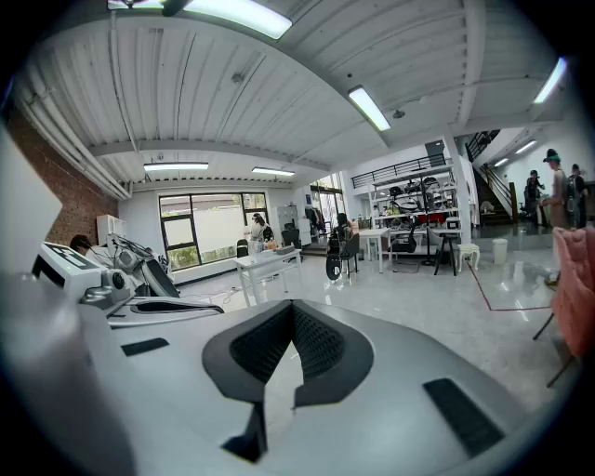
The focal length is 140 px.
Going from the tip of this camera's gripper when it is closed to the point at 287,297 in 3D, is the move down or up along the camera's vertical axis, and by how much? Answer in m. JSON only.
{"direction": "down", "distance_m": 0.975}

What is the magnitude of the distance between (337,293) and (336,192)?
4.487 metres

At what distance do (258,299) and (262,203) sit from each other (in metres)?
4.239

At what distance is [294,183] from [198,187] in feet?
11.391

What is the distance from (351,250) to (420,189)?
200.6 centimetres

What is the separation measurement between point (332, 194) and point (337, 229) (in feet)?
11.704

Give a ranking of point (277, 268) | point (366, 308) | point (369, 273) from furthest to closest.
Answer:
point (369, 273) > point (277, 268) > point (366, 308)

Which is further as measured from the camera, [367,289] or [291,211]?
[291,211]

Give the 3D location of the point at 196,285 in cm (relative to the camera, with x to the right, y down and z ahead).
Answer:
(-252.1, 134.9, 309.2)

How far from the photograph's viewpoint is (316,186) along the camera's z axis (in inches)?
213.09

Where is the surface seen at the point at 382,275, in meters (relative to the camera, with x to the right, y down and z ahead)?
(1.595, 0.757, 2.242)

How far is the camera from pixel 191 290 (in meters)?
2.783

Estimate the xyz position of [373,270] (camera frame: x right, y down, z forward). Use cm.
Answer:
(160.6, 73.8, 259.3)

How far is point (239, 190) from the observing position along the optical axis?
4.592 meters

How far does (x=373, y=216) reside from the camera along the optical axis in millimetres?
3088

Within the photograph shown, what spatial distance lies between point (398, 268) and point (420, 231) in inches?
35.43

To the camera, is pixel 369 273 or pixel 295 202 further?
pixel 295 202

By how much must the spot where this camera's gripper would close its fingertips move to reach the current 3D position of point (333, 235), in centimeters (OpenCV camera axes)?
(69.8, -2.0, 232.6)

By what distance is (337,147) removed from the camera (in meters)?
3.074

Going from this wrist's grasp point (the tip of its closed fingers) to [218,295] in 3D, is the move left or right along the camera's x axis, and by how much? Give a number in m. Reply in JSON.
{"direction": "left", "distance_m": 1.513}

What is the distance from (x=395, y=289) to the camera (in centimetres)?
171.3

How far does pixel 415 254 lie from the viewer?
2492 millimetres

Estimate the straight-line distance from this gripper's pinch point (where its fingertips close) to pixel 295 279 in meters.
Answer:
2.929

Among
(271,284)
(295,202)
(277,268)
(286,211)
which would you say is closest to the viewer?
(277,268)

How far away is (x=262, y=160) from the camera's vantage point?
10.748 ft

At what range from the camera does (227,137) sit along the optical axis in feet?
6.838

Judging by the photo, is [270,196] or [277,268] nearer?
[277,268]
